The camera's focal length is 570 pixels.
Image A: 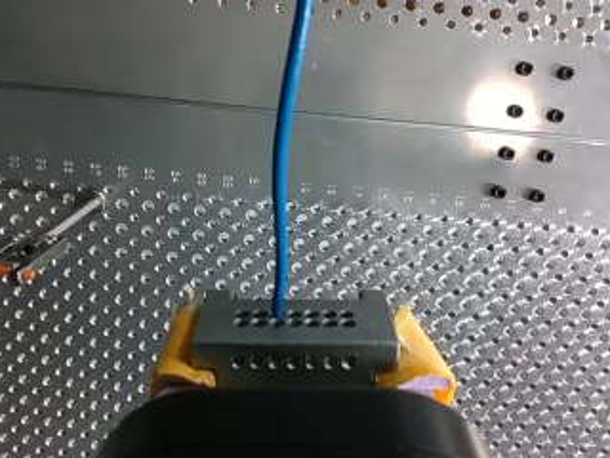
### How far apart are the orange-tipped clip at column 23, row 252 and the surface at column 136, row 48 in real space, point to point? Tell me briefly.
Around 17.1 cm, point to point.

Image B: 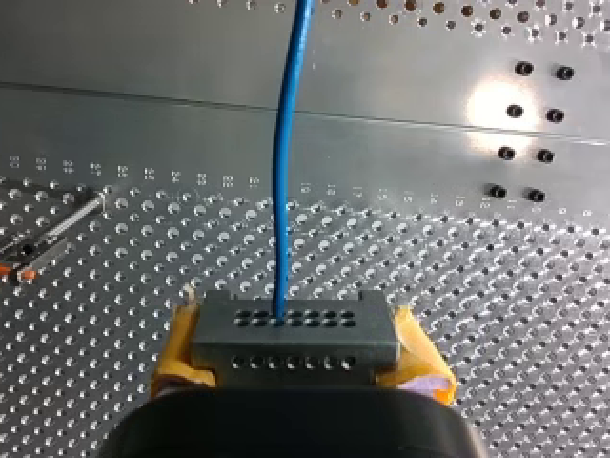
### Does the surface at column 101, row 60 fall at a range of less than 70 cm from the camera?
Yes.

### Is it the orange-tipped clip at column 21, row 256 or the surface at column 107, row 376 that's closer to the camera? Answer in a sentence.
The orange-tipped clip at column 21, row 256 is nearer the lens.

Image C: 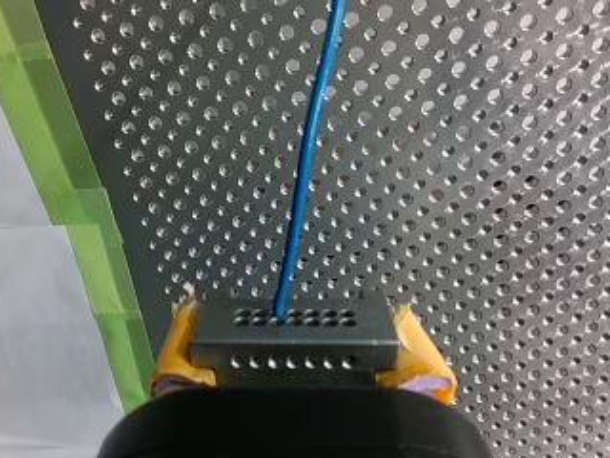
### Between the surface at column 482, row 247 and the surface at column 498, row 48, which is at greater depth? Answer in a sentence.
The more distant is the surface at column 482, row 247.

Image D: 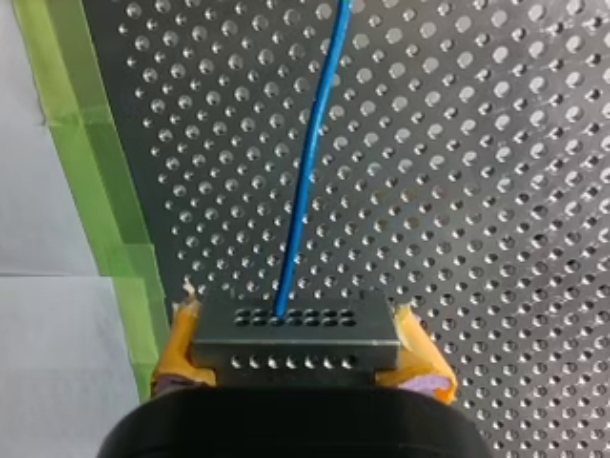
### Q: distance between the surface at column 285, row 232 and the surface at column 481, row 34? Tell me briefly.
~17.6 cm

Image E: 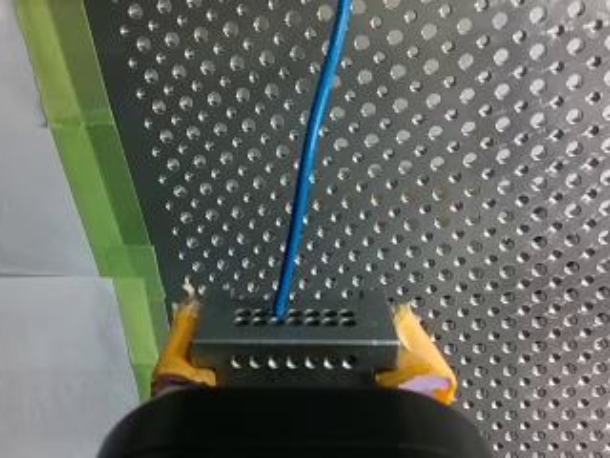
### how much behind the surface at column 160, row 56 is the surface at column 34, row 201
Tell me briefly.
Roughly 5.7 cm.

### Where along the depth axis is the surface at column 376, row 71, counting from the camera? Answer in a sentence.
It's about 35.8 cm away.

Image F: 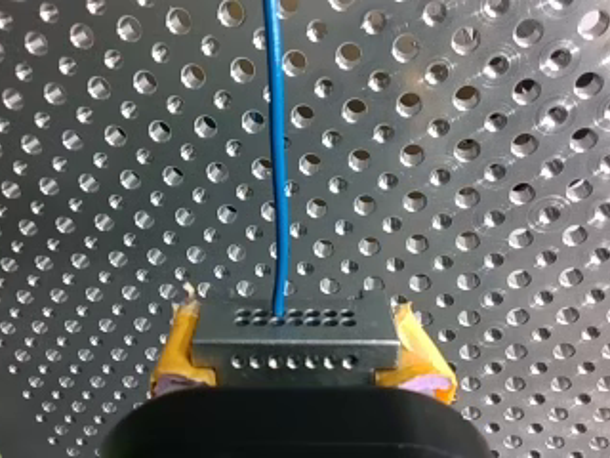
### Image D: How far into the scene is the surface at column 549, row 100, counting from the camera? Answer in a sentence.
It's roughly 34.9 cm from the lens.

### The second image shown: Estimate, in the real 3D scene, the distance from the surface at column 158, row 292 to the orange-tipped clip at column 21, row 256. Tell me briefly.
Roughly 16.5 cm.

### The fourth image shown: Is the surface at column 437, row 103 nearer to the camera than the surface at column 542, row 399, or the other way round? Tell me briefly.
Closer: the surface at column 437, row 103

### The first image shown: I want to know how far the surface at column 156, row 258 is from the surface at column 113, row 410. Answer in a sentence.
I get 14.7 cm.

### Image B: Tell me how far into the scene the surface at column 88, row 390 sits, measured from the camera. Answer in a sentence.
I'd say 48.2 cm.

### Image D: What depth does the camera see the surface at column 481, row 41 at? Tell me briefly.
34.3 cm, roughly.

